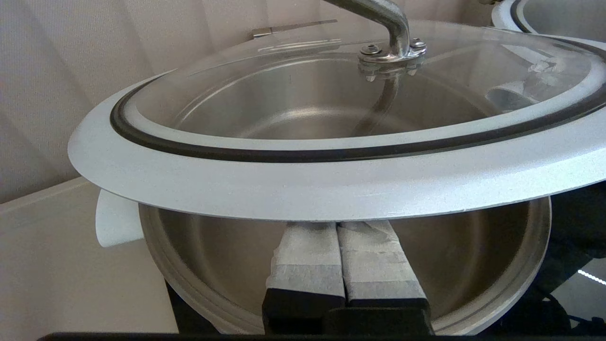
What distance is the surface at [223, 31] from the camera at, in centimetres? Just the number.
39.0
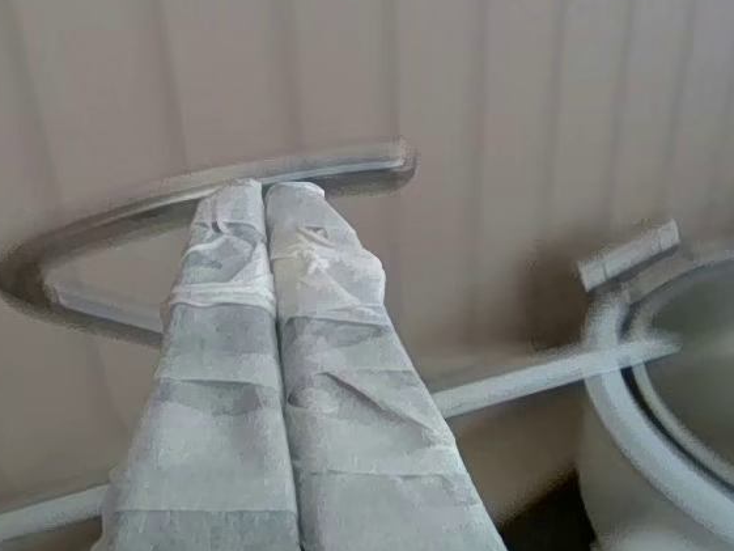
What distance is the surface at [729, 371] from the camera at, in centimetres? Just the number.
69.2
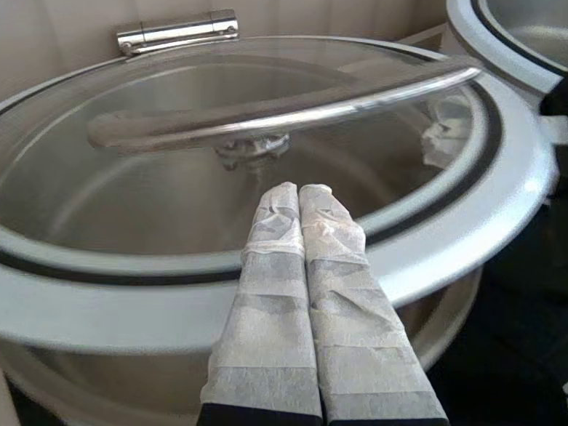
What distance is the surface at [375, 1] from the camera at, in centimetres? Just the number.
59.9
